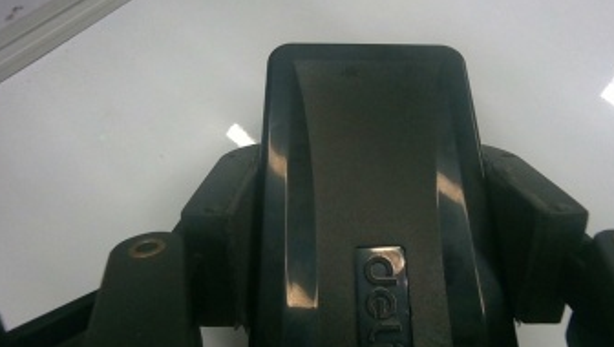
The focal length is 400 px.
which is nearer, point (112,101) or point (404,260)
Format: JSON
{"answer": "point (404,260)"}
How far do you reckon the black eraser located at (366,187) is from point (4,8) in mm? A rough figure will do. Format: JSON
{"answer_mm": 155}
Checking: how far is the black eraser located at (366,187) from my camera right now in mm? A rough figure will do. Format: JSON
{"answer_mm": 81}
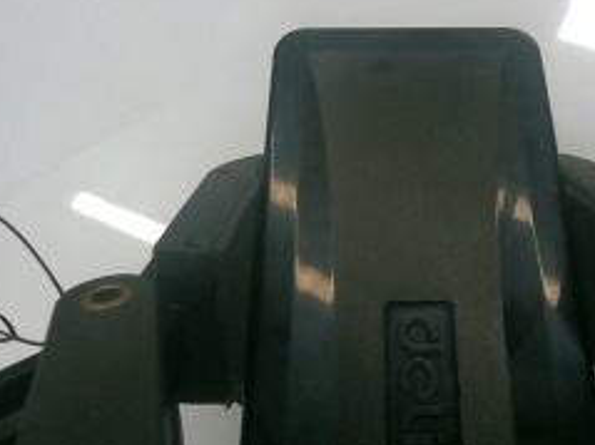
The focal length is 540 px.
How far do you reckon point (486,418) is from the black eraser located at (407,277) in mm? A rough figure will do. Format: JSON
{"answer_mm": 21}
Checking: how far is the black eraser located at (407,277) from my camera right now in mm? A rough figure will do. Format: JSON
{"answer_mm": 76}
